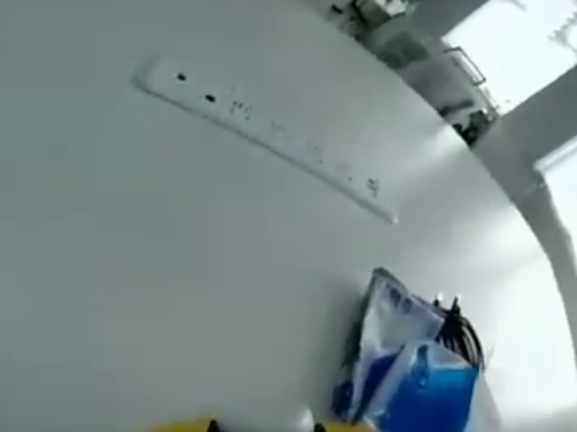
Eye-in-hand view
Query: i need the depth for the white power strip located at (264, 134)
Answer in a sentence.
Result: Along the camera's viewing axis, the white power strip located at (264, 134) is 29.6 cm out.
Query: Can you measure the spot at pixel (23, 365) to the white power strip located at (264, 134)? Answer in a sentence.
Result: Between the spot at pixel (23, 365) and the white power strip located at (264, 134), the distance is 25.3 cm.
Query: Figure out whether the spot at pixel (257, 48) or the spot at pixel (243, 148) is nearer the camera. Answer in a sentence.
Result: Between the spot at pixel (243, 148) and the spot at pixel (257, 48), the one that comes first in depth is the spot at pixel (243, 148).
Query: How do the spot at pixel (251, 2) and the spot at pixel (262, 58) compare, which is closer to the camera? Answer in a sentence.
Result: In the depth comparison of the spot at pixel (251, 2) and the spot at pixel (262, 58), the closer one is the spot at pixel (262, 58).
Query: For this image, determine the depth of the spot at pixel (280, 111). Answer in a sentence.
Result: In camera coordinates, the spot at pixel (280, 111) has a depth of 32.7 cm.
